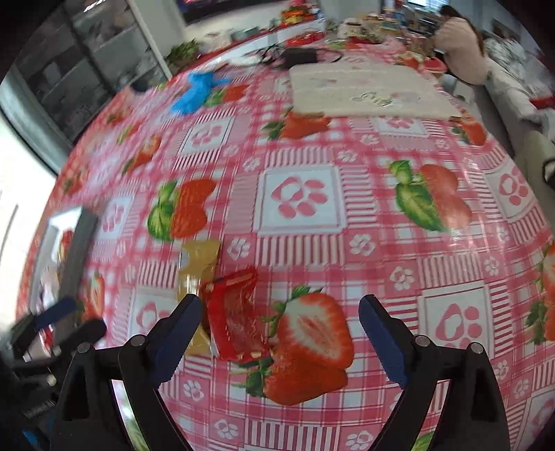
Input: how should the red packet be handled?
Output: gently pinch its sides, don't crush it
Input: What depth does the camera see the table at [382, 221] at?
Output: 15.7 centimetres
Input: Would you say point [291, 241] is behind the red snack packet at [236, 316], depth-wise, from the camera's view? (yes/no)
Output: yes
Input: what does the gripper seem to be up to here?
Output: it looks like it's reaching to pick up one of the small packets from the table.
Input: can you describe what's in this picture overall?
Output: a long table is covered with a pink and white checked cloth printed with strawberries. a couple of small shiny packets lie near the black gripper fingers, with a white container at the left edge. further back there's a pale flat board, something blue, and what looks like a person at the far right.
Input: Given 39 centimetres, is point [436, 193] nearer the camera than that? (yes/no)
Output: yes
